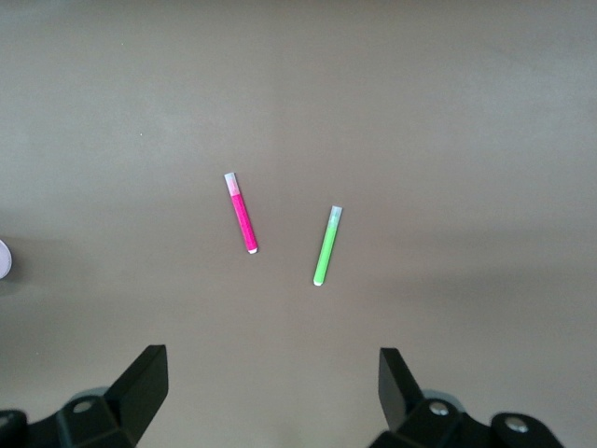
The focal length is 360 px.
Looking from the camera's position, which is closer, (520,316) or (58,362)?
(520,316)

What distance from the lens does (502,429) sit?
9.5 cm

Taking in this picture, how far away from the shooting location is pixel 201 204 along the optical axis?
0.582 metres

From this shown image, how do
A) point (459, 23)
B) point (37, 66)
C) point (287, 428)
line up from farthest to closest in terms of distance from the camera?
point (287, 428), point (37, 66), point (459, 23)

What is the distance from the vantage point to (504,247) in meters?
0.568

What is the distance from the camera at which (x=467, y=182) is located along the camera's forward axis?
1.818 ft

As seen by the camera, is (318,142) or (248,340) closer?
(318,142)

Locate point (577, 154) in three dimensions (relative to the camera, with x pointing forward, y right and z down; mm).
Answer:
(539, 417, -107)

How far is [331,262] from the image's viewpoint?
1.924 feet

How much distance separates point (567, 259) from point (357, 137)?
385 millimetres

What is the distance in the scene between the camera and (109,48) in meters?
0.547

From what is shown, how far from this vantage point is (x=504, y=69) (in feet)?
1.719

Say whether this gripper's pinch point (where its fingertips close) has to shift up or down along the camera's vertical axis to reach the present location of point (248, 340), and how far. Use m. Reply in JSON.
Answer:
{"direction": "down", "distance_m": 0.137}

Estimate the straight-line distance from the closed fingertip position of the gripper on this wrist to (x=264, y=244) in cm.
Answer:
42.7

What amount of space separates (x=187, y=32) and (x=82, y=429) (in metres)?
0.571

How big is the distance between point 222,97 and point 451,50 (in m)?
0.347

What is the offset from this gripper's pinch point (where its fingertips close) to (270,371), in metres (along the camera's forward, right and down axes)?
(0.462, -0.041, 0.195)

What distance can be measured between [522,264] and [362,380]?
1.066 ft

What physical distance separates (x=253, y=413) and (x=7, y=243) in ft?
1.692

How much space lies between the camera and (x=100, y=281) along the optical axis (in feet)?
2.012

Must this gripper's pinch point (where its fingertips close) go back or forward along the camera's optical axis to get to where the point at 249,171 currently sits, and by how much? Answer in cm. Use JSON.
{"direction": "forward", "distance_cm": 40.5}

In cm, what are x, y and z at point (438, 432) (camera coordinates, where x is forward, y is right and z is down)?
(9.5, 3.7, 5.5)

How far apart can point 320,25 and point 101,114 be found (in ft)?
1.199

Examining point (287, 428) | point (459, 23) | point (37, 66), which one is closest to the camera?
point (459, 23)

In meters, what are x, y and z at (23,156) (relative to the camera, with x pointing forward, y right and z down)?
(0.583, -0.452, -0.113)

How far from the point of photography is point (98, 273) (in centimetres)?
61.1

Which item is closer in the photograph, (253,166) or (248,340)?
(253,166)
